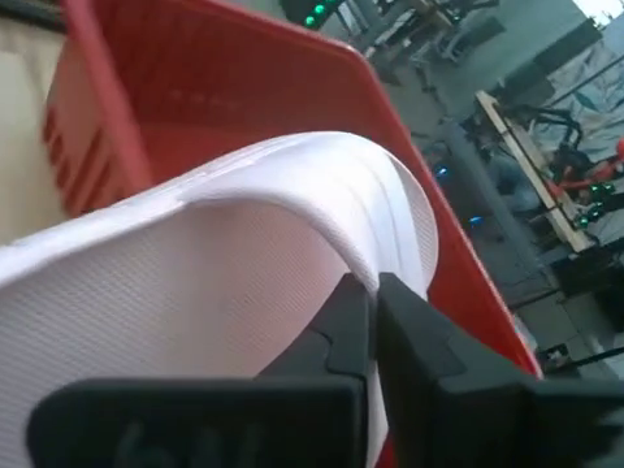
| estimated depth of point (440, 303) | 59.8cm. |
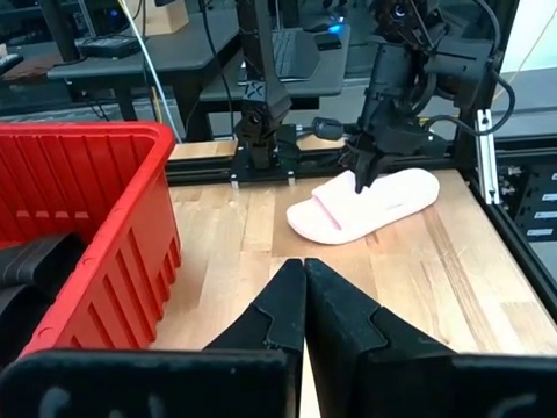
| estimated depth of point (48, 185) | 53.1cm. |
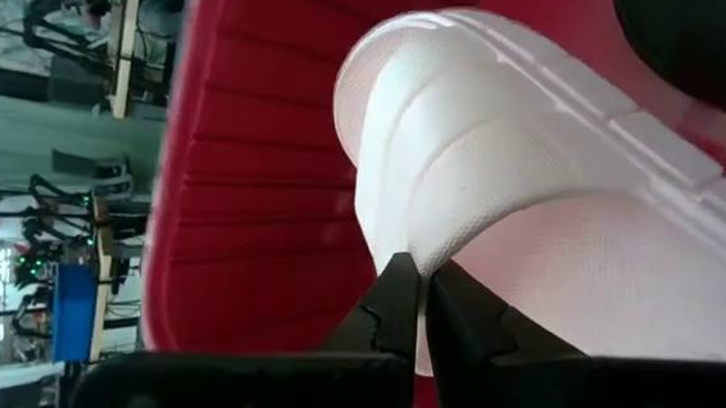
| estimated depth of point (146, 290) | 29.7cm. |
